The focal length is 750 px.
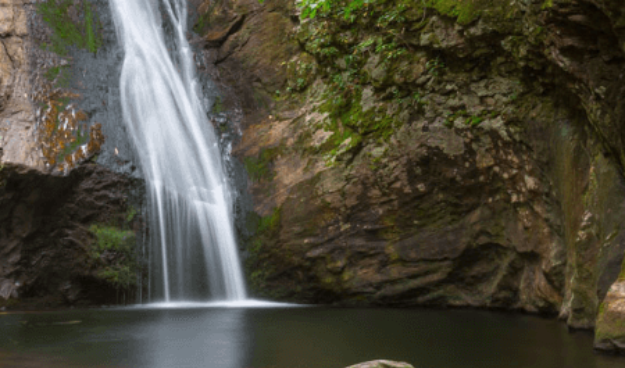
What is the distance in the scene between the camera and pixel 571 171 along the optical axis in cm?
1115

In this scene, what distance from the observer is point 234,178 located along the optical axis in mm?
14991

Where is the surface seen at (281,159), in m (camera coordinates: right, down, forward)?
(-0.64, -0.47, 14.48)

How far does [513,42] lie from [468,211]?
9.75 ft

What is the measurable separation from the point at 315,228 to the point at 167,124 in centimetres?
386

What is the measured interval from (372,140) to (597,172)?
391cm

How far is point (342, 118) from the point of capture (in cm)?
1383

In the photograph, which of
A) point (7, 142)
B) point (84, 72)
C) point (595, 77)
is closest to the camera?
point (595, 77)

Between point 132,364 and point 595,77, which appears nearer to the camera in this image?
point 132,364

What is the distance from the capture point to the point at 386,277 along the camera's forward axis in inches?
530

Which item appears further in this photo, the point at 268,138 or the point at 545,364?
the point at 268,138

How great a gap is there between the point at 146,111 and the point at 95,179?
2.10 m

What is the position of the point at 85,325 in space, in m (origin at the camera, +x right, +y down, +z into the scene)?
(-3.37, 2.10, 10.68)

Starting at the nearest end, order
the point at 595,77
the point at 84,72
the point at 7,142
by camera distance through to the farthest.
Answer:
the point at 595,77 < the point at 7,142 < the point at 84,72

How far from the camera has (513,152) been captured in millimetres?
12106

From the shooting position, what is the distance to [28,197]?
12.9 meters

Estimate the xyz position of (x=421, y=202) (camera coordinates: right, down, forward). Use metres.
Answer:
(1.77, 0.32, 13.10)

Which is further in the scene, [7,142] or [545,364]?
[7,142]

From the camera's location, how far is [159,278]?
1408 centimetres

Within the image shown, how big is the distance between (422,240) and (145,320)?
494cm

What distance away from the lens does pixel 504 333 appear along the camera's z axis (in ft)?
33.0

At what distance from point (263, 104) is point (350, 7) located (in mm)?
5638

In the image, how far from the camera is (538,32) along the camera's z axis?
10.5 meters
